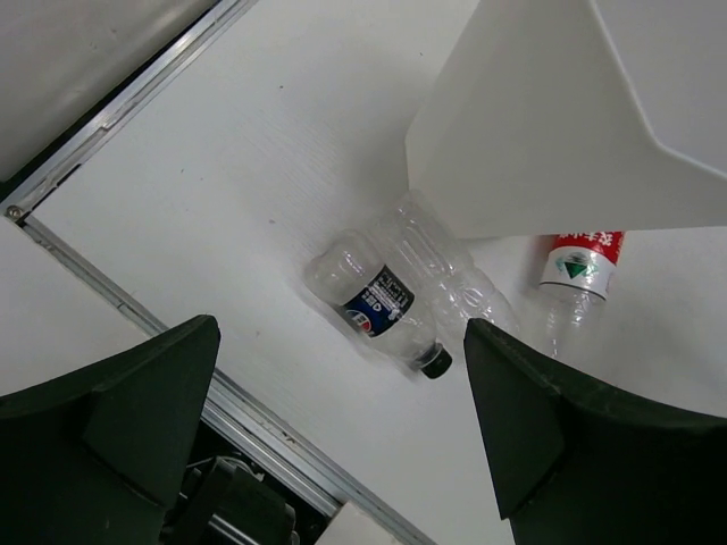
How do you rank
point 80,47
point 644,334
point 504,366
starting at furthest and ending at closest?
point 644,334 → point 80,47 → point 504,366

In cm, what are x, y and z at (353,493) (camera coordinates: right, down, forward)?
(-0.1, 20.5, 41.9)

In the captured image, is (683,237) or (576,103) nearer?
(576,103)

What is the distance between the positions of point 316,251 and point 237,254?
73mm

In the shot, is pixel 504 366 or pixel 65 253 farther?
pixel 65 253

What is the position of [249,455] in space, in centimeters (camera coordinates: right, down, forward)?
(-9.5, 16.2, 40.1)

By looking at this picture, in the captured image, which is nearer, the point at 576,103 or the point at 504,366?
the point at 504,366

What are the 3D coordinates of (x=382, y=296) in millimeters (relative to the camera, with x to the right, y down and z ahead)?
(23, 17, 378)

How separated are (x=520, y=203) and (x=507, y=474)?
0.736 ft

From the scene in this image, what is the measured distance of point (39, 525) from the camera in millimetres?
71

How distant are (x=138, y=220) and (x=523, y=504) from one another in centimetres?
38.9

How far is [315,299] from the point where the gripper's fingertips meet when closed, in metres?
0.275

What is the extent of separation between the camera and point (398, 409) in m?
0.433

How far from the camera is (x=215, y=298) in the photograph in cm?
40.4

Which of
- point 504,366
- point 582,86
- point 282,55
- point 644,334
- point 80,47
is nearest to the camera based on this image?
point 504,366

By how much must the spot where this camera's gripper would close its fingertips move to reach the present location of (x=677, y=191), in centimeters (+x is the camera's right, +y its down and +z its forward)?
(14.9, -5.5, 4.7)

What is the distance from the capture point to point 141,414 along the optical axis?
99 millimetres

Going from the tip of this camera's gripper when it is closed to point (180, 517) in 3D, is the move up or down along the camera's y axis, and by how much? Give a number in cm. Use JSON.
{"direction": "down", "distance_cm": 12.3}

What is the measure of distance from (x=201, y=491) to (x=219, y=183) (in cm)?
26.2

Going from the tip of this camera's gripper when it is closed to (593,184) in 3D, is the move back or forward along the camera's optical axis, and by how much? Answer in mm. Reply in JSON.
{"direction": "forward", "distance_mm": 77}

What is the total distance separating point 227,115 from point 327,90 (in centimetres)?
10.1

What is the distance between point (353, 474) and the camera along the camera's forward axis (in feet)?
1.376

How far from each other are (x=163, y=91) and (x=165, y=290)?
18.3cm

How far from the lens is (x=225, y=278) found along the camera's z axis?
40.7 centimetres

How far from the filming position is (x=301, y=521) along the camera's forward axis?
0.402 metres

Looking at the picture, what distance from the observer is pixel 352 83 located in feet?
1.462

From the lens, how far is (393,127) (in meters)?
0.451
